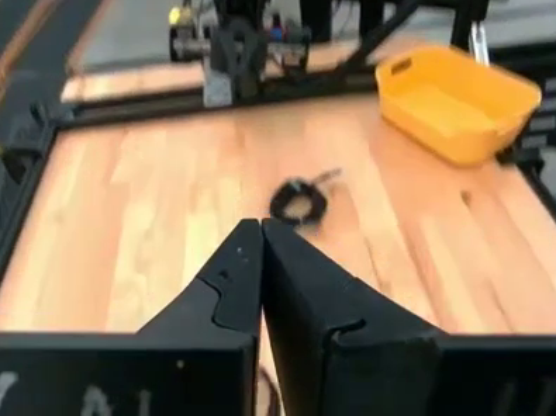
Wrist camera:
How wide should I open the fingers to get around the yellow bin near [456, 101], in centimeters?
21.7 cm or so.
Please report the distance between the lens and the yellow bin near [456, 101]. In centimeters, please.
The camera is 74.0 cm from the yellow bin near [456, 101].
